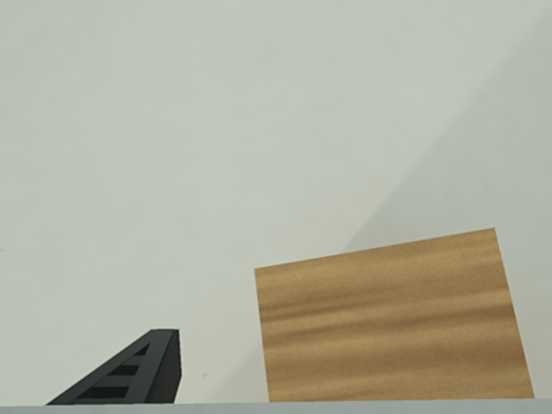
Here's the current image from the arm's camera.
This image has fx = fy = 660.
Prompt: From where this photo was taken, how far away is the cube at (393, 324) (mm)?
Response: 152 mm

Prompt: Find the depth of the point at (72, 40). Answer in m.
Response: 0.267 m

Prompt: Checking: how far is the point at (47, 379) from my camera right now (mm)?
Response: 226 mm

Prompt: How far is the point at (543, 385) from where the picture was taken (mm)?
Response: 194 mm

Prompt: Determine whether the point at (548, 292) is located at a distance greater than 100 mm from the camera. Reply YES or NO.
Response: YES

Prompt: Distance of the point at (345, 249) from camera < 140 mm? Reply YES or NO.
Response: NO

